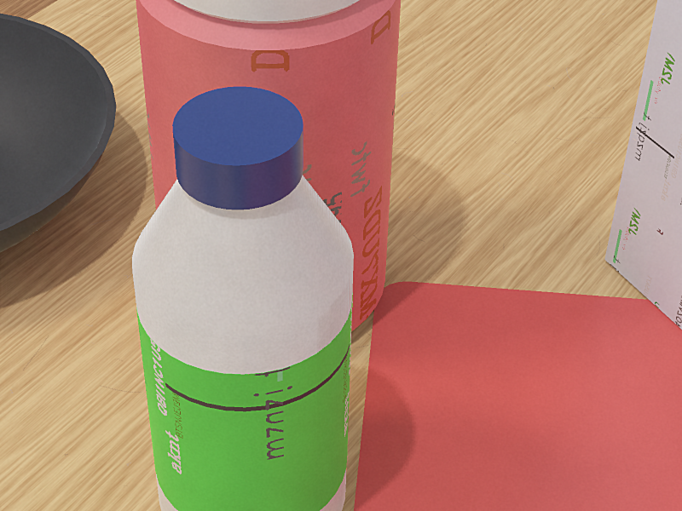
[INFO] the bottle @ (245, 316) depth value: 12.6 inches
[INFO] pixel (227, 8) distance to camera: 13.9 inches
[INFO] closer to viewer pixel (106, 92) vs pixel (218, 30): Pixel (218, 30)
